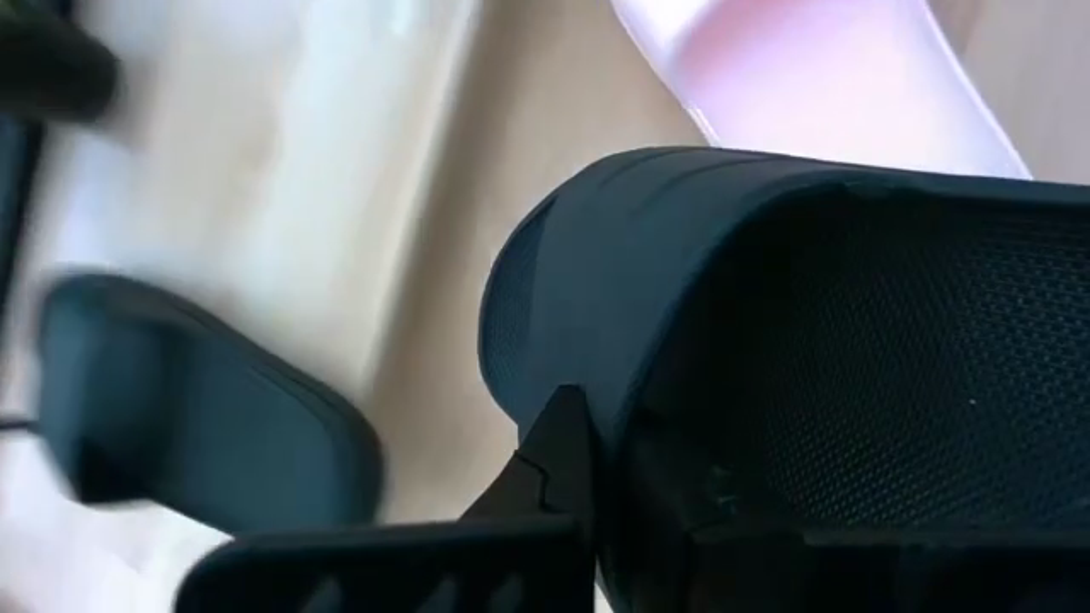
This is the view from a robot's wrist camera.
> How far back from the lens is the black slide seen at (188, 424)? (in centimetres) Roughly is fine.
Roughly 27 cm from the viewpoint.
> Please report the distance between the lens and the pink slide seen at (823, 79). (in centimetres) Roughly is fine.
The depth is 24 cm.
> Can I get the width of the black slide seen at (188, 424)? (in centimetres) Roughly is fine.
Best guess: 9 cm.
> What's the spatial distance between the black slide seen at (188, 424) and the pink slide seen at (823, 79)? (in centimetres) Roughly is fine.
My estimate is 34 cm.
